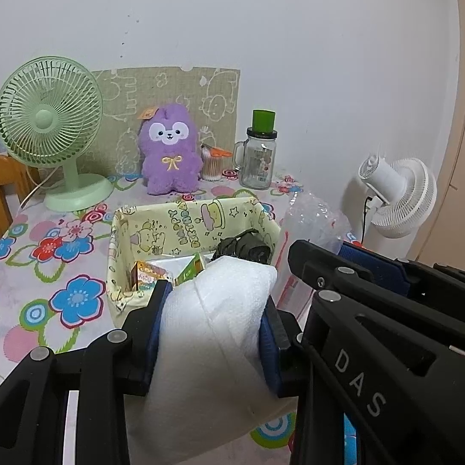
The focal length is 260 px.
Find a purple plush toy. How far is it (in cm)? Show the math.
Position in the image: (172, 165)
Edge pixels: (142, 152), (196, 146)
Size in the image = √((196 − 142)² + (152 − 146)²) = 54 px
Actual size ≈ 12.3 cm
Distance from the camera = focal length × actual size / size in the image = 260 × 12.3 / 54 = 59.2 cm
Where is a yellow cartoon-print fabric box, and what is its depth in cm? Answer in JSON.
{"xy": [179, 228], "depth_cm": 35.3}
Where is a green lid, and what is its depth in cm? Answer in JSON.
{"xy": [262, 118], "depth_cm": 54.5}
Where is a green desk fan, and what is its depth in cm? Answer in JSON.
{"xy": [48, 107], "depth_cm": 35.5}
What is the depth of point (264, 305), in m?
0.090
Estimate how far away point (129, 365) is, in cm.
6.8
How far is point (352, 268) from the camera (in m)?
0.092
